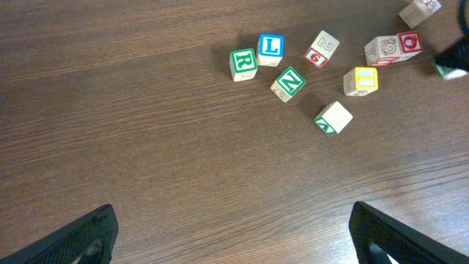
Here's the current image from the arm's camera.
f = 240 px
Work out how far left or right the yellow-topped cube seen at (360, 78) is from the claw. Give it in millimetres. Best guess: 166 millimetres right.
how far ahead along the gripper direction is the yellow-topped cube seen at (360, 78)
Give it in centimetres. Approx. 24.0 centimetres.
